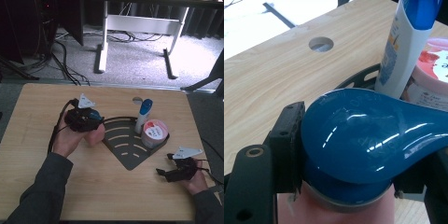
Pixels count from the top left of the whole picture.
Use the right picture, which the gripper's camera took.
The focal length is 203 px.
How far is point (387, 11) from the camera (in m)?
0.474
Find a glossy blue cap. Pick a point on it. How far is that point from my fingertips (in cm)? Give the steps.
Where the fingertips would meet: pixel (341, 125), depth ≈ 11.4 cm
Glossy blue cap: pixel (373, 133), depth ≈ 7.0 cm
Ahead = object depth − fingertip depth = 7.0 − 11.4 = -4.4 cm
Right of the fingertips ≈ 0.8 cm
Down from the fingertips ≈ 0.0 cm
Distance = √(ahead² + right² + down²) = √((-4.4)² + 0.8² + 0.0²) = 4.5 cm
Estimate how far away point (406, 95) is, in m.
0.300
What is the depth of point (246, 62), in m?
0.378
